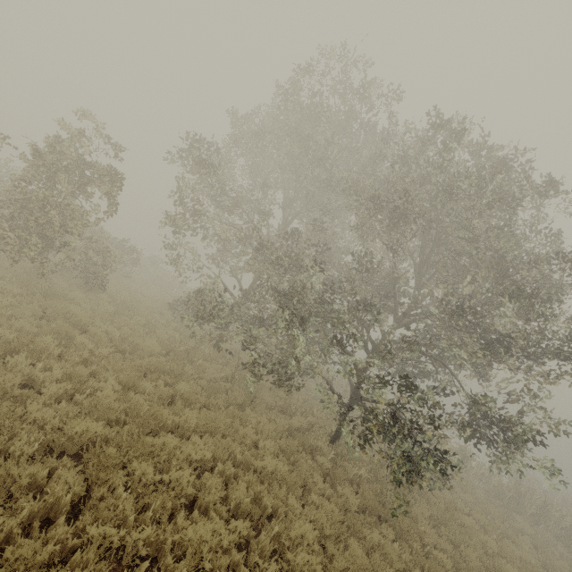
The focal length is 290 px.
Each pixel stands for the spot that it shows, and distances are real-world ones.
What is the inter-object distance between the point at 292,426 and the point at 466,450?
1505cm

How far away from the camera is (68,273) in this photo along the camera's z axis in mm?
13727

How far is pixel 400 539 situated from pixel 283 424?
170 inches

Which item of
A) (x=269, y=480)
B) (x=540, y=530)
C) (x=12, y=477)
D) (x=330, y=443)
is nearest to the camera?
(x=12, y=477)

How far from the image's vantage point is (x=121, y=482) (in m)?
4.60

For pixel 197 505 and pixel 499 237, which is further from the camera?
pixel 499 237

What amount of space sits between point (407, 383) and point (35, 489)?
7.35m

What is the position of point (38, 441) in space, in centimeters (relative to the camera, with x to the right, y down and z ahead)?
(-406, 255, 470)

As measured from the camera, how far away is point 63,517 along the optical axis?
144 inches

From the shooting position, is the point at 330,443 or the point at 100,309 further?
the point at 100,309

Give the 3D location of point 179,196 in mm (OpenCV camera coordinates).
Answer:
(-4863, -4090, 13023)

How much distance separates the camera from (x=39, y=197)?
30.7 feet

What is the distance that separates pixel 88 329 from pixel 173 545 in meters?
7.73

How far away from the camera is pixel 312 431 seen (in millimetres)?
11047

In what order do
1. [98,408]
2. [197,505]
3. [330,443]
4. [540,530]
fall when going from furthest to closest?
1. [540,530]
2. [330,443]
3. [98,408]
4. [197,505]

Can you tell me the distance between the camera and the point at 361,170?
1273 centimetres

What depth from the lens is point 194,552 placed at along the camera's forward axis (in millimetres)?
4246

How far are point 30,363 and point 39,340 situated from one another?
59 centimetres

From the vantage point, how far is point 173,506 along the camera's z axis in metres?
4.95

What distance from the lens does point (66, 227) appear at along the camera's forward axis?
35.3 feet

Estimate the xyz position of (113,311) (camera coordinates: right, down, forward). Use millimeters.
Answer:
(-7740, 1146, 12867)

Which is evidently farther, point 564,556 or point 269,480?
point 564,556

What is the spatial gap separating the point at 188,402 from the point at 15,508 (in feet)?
15.5
